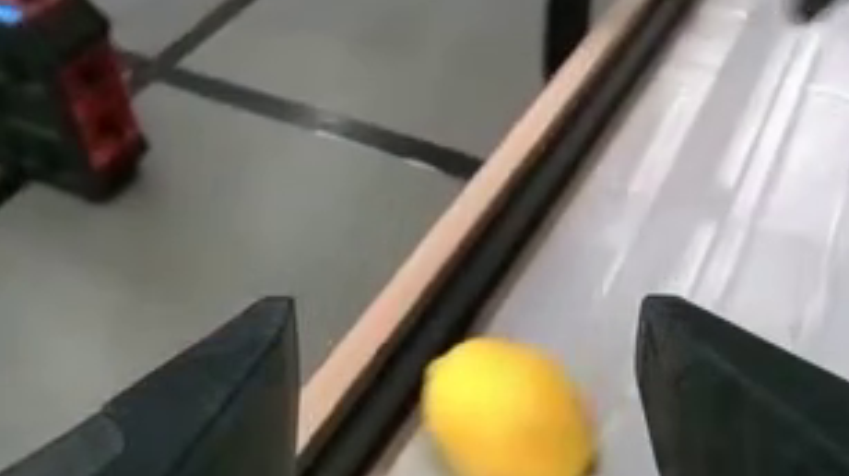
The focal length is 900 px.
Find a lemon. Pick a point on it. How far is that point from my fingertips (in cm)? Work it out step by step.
Where the fingertips would meet: at (468, 343), depth ~ 11.0 cm
Lemon: at (507, 424), depth ~ 30.7 cm
Forward = object depth - fingertip depth = 30.7 - 11.0 = 19.7 cm
Right of the fingertips ~ 3.2 cm
Down from the fingertips ~ 6.3 cm
Distance = sqrt(forward**2 + right**2 + down**2) = sqrt(19.7**2 + 3.2**2 + 6.3**2) = 20.9 cm
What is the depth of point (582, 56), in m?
0.527
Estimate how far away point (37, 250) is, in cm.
168.9
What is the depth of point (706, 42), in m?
0.543
